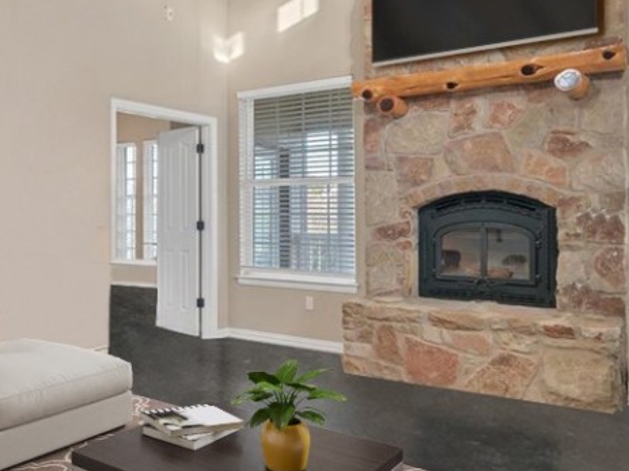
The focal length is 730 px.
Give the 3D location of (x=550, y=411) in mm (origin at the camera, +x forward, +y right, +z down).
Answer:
(4889, 1391, 1052)

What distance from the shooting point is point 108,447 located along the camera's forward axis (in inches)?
103

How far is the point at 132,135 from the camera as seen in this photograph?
9.63 metres

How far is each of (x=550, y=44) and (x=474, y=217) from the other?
1.30 metres

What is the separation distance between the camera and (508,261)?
5488 millimetres

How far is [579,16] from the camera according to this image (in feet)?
16.6

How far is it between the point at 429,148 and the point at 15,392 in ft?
11.7

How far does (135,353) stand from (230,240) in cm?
144

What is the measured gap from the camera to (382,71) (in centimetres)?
589

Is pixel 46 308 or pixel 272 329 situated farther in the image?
pixel 272 329

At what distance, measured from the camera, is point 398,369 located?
18.1 ft

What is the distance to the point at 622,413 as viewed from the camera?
16.2 feet

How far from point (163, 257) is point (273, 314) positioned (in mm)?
1327

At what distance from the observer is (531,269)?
5.41 meters

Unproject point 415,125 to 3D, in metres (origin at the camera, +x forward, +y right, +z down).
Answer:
(5.73, 0.73, -0.85)

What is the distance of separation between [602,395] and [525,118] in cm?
185

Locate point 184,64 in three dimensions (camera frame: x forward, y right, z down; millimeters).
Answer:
(6180, -1140, -1494)

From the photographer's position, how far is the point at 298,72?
6.34m

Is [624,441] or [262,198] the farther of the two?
[262,198]

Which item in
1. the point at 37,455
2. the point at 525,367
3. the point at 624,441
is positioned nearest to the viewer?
the point at 37,455

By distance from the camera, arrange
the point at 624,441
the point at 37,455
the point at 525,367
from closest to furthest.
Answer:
the point at 37,455 < the point at 624,441 < the point at 525,367

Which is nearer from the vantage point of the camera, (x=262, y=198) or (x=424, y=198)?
(x=424, y=198)

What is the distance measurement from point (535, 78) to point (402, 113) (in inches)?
39.0
